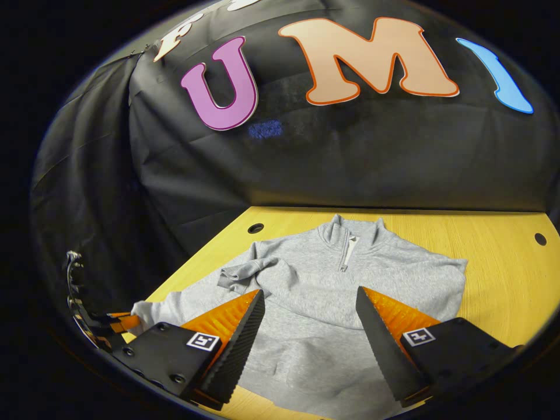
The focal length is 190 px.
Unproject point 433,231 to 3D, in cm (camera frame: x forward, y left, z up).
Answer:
(32.3, -35.1, -5.7)

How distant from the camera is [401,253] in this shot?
0.935 feet

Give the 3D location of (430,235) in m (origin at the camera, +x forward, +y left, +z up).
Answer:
(0.317, -0.336, -0.066)

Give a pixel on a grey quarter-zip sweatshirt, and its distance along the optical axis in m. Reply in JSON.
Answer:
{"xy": [314, 291], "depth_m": 0.300}

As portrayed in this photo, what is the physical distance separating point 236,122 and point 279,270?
478 millimetres

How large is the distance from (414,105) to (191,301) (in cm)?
72.8

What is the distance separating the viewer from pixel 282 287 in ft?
1.055

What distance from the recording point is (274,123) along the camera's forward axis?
468 mm

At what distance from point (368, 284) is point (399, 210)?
0.932 feet

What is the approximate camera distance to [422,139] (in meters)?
0.311

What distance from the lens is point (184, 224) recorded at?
0.778m

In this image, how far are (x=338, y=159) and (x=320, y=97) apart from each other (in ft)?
0.639

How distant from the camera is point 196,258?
55.7cm

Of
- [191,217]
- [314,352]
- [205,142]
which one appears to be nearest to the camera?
[314,352]

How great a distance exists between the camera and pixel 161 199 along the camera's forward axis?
733mm

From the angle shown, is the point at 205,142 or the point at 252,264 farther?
the point at 205,142

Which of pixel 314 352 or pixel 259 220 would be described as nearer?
pixel 314 352

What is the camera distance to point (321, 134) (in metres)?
0.437

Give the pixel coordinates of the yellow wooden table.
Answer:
(506, 274)
